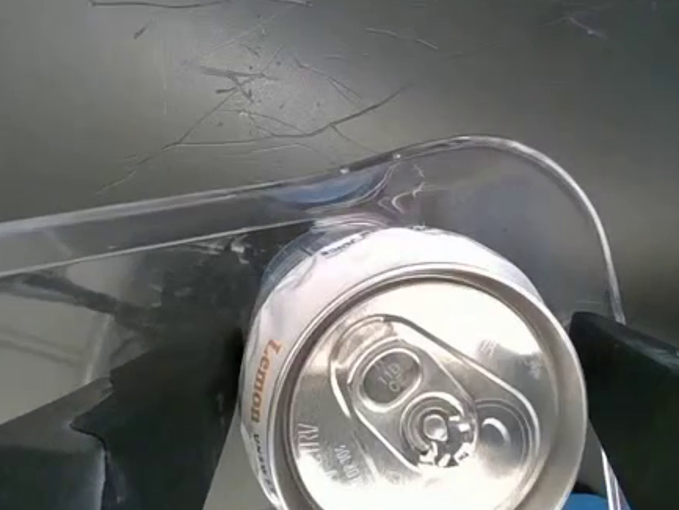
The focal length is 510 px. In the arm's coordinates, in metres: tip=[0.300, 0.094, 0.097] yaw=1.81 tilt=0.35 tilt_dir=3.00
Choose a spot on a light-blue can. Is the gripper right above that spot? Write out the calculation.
Light-blue can: pixel (414, 396)
Where the gripper would land: (407, 335)
Offset right in the image ≈ -0.005 m
Offset up in the image ≈ -0.004 m
Image right, in the arm's axes = (cos(yaw), sin(yaw)) = (cos(1.81), sin(1.81)) = (-0.237, 0.972)
Image up, in the arm's axes = (-sin(yaw), cos(yaw)) = (-0.972, -0.237)
Move = offset right · image right + offset up · image up = -0.005 · (-0.237, 0.972) + (-0.004) · (-0.972, -0.237) = (0.005, -0.004) m
Goal = tip + move = (0.300, 0.094) + (0.005, -0.004) = (0.305, 0.090) m
Length of the move = √(0.005² + (-0.004)²) = 0.006 m
Lined up (within 0.02 m)? 0.006 < 0.02, so yes
